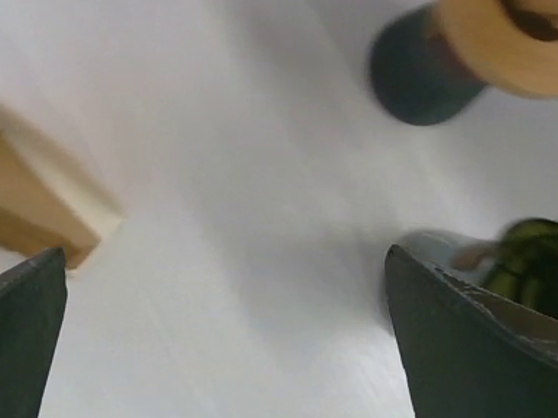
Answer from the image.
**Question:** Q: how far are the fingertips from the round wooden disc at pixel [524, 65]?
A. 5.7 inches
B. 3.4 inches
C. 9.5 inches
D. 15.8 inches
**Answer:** C

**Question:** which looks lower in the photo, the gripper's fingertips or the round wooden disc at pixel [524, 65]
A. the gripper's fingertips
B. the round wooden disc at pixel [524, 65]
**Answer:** A

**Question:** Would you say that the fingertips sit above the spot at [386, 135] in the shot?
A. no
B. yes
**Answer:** A

